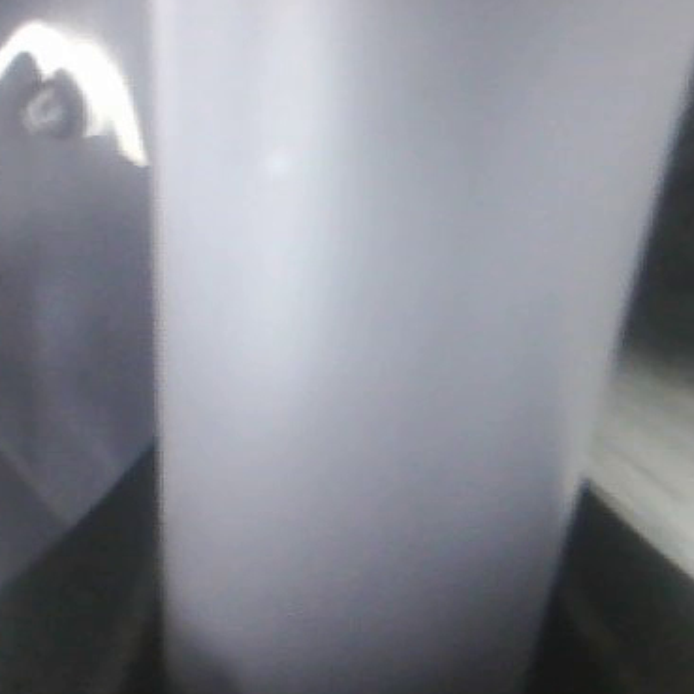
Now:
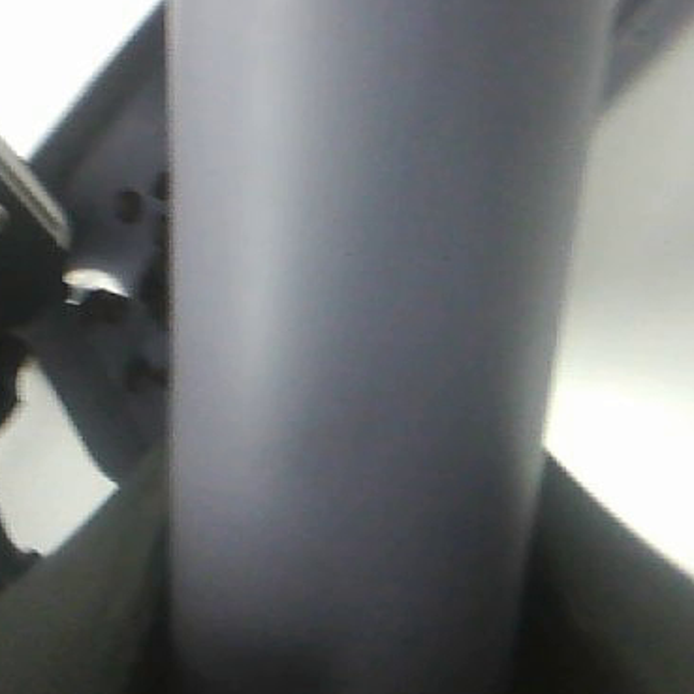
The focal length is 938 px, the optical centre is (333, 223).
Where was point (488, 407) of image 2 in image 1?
moved
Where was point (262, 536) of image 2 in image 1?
moved
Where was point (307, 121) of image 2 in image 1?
moved
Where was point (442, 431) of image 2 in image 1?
moved
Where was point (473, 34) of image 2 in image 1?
moved
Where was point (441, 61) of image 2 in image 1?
moved
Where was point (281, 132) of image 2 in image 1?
moved
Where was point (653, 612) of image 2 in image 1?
on the gripper
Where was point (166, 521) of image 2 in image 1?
on the gripper
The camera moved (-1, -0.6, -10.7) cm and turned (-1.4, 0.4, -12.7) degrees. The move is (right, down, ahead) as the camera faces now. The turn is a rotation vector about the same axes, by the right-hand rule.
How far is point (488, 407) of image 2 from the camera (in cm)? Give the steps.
Same point in image 1: it moved, so can't triangulate
Estimated depth ≈ 7.0 cm
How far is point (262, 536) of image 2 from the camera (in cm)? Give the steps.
Same point in image 1: it moved, so can't triangulate
Estimated depth ≈ 7.1 cm
